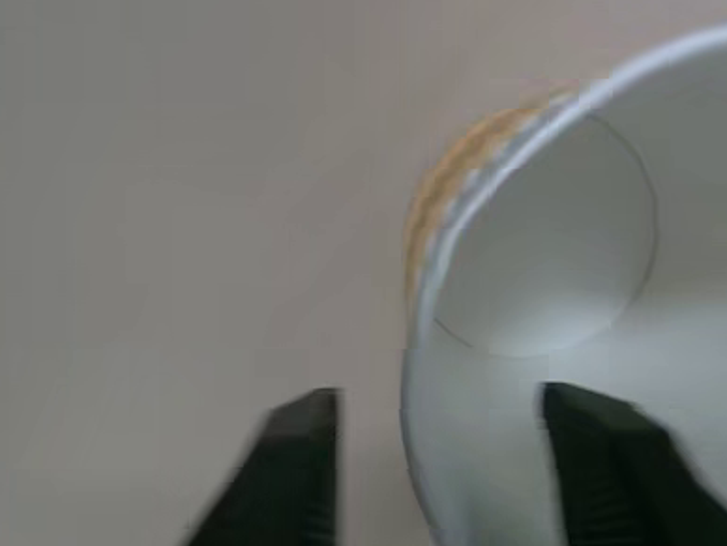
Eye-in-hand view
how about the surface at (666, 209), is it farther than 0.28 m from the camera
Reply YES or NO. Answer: NO
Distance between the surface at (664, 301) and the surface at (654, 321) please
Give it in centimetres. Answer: 0.5 cm
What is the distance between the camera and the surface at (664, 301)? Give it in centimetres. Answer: 14.8 cm
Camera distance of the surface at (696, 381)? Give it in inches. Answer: 5.3 in
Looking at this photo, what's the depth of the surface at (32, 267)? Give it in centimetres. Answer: 18.6 cm
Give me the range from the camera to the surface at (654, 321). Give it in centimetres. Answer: 14.8 cm
